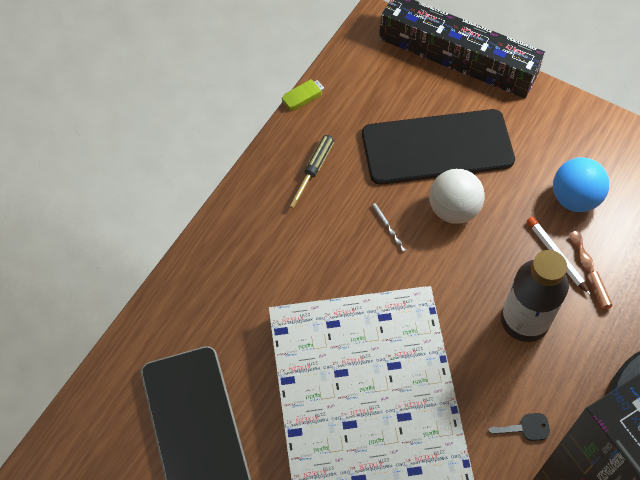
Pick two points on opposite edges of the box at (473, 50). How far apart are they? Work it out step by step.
Real size ≈ 18.7 cm
Opposite edges: (382, 14), (536, 75)
Apparent size = √((536 - 382)² + (75 - 14)²) = 166 px
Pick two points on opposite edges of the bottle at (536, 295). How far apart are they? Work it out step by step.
Real size ≈ 4.6 cm
Opposite edges: (513, 284), (559, 307)
Apparent size = √((559 - 513)² + (307 - 284)²) = 51 px
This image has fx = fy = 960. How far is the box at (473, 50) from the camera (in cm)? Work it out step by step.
Depth = focal length × real size / apparent size = 960 × 18.7 / 166 = 108.1 cm
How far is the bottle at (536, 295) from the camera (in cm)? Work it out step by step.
Depth = focal length × real size / apparent size = 960 × 4.6 / 51 = 86.6 cm
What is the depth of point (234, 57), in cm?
213.3
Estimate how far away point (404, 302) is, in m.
0.948
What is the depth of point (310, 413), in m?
0.894
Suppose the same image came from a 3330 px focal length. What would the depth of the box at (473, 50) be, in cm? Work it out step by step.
Depth = focal length × real size / apparent size = 3330 × 18.7 / 166 = 375.1 cm
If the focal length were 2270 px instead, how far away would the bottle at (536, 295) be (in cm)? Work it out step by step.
Depth = focal length × real size / apparent size = 2270 × 4.6 / 51 = 204.7 cm
